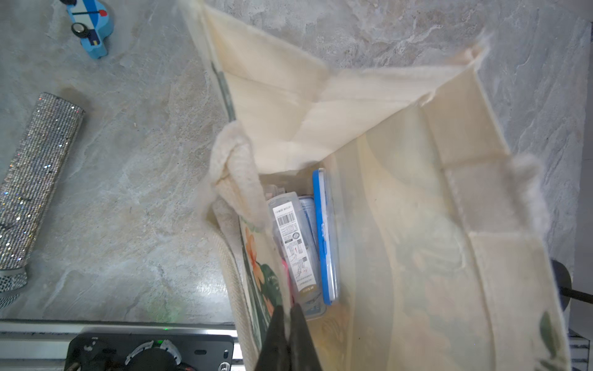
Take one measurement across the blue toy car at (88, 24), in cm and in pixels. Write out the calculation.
Physical span: about 4.5 cm
Edges: (73, 32), (108, 15)
Span in pixels = sqrt((108 - 73)^2 + (32 - 15)^2) = 39 px
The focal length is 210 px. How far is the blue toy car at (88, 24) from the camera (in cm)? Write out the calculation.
Depth = focal length * physical span / span in pixels = 210 * 4.5 / 39 = 24.2 cm
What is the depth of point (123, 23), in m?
0.275
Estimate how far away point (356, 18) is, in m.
0.352
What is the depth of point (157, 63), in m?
0.284
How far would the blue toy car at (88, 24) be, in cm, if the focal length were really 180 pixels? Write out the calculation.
Depth = focal length * physical span / span in pixels = 180 * 4.5 / 39 = 20.8 cm
